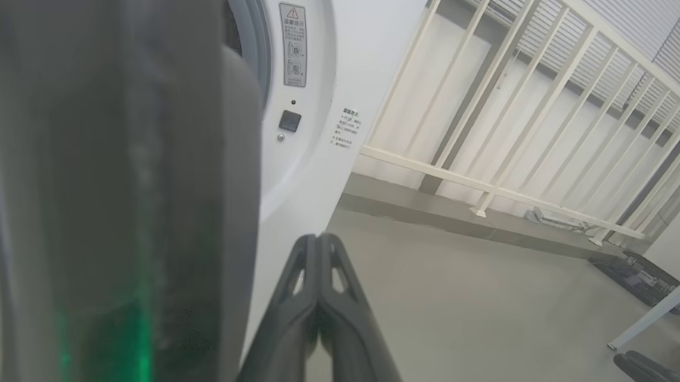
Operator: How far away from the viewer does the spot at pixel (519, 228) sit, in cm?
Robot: 175.1 cm
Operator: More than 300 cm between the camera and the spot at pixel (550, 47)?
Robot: nope
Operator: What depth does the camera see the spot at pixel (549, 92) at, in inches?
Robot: 58.9 in
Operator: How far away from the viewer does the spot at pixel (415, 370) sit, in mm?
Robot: 811 mm
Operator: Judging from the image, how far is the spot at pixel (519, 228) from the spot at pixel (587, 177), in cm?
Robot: 44.2 cm
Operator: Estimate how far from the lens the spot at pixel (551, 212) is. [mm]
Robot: 1855 mm
